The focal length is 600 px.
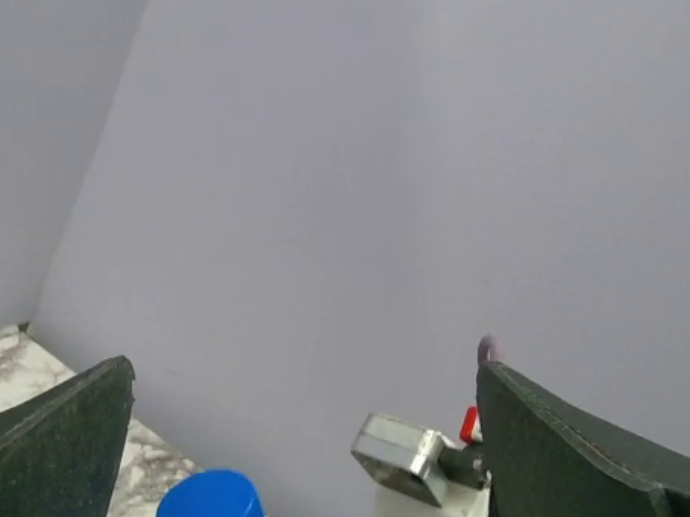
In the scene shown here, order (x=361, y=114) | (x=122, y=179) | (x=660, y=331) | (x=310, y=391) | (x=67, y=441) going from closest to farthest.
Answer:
(x=67, y=441) → (x=660, y=331) → (x=361, y=114) → (x=310, y=391) → (x=122, y=179)

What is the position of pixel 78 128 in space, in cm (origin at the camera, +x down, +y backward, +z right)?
(-18.2, -83.0, -37.3)

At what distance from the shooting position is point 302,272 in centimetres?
79.9

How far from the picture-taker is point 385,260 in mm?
761

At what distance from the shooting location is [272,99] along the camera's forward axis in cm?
78.8

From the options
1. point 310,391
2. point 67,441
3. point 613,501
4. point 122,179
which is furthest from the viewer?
point 122,179

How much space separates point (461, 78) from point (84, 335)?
677mm

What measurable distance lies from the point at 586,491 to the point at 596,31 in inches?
26.97

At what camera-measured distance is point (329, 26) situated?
754 millimetres

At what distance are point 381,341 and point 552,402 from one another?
0.67 metres

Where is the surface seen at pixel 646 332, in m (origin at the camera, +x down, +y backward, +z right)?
(0.085, -0.675, 0.343)

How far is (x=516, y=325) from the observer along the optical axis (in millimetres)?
719

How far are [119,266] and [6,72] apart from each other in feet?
1.02

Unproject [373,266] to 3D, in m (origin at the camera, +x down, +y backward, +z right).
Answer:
(0.010, -0.766, 0.037)

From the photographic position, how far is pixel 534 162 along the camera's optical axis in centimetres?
69.5

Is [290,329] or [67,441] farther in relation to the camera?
[290,329]

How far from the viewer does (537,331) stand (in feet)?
2.33

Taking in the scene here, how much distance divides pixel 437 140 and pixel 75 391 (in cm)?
65.5

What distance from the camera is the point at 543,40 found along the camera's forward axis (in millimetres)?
680

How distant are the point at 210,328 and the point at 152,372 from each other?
0.13 metres

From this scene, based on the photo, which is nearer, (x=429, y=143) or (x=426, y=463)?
(x=426, y=463)

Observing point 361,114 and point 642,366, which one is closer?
point 642,366

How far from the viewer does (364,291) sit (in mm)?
774
